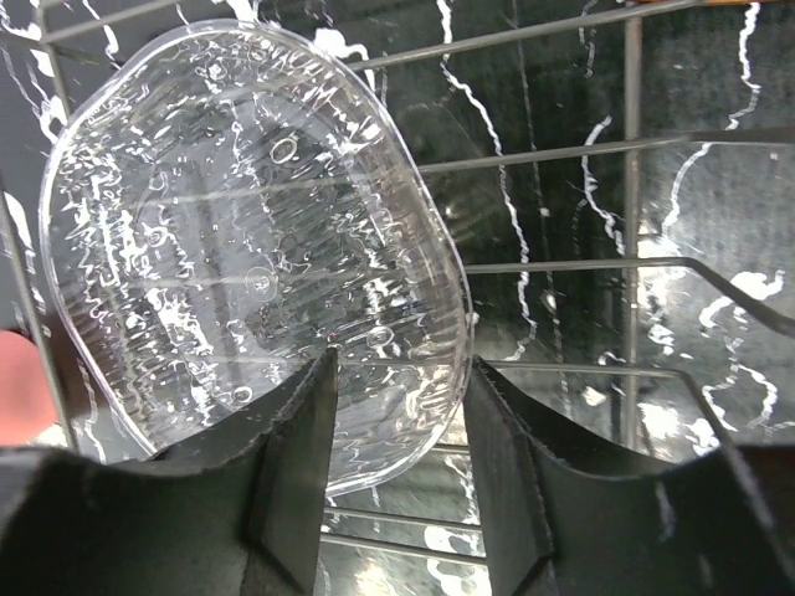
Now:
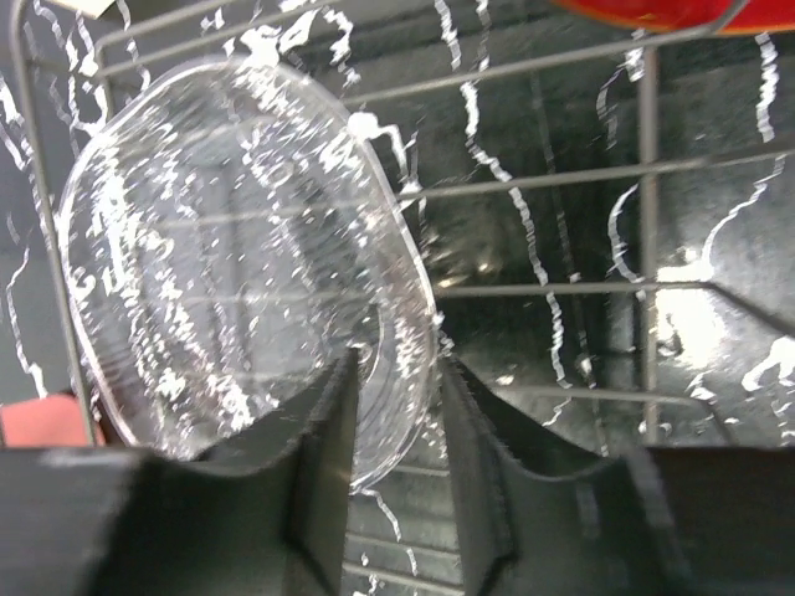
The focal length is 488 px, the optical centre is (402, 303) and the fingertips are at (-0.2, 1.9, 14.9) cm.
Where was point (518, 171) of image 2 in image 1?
[493, 100]
